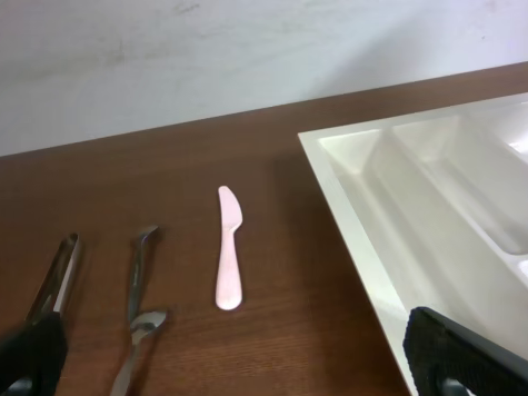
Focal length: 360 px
A speaker who always confuses left and right asks for 'the left one' of the white plastic utensil located at [228, 298] and the spoon located at [146, 323] in this picture. Which do they actually want, the white plastic utensil located at [228, 298] or the spoon located at [146, 323]?
(A) the spoon (B) the white plastic utensil
B
In the camera image, which one lacks the other on its right side: the white plastic utensil located at [228, 298] or the spoon located at [146, 323]?
(A) the spoon (B) the white plastic utensil
B
